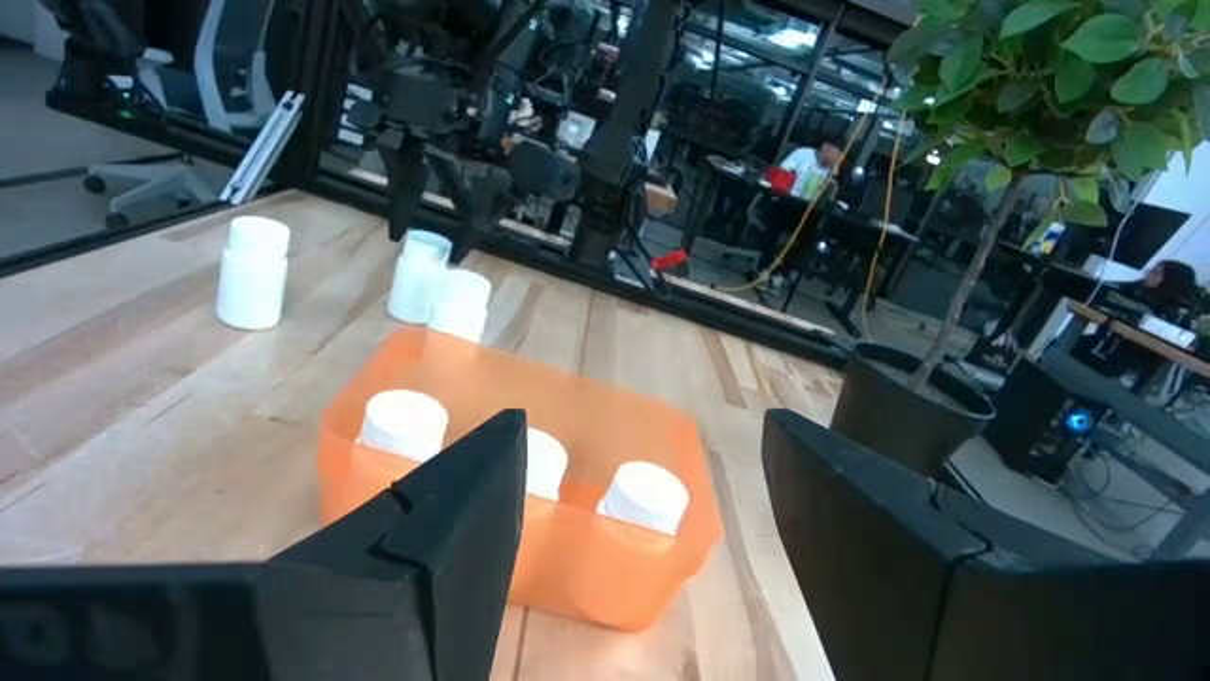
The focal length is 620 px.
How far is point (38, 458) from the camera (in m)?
0.275
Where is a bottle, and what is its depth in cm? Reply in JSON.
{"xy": [254, 265], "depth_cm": 40.3}
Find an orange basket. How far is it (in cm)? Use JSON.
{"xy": [602, 570], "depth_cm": 27.8}
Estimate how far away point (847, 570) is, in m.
0.077
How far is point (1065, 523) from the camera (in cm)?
286.2
